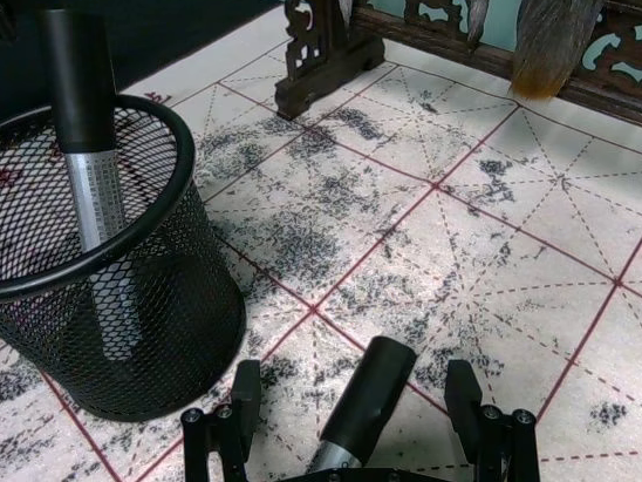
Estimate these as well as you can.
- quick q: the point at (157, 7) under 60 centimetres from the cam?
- Yes.
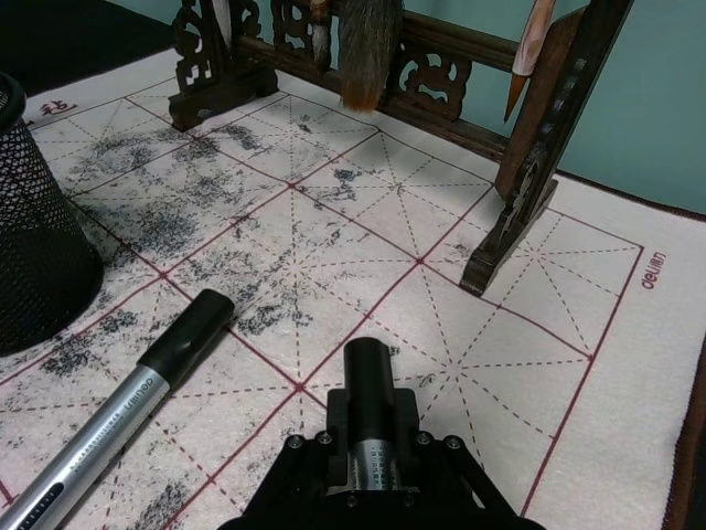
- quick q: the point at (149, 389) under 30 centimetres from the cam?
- Yes.
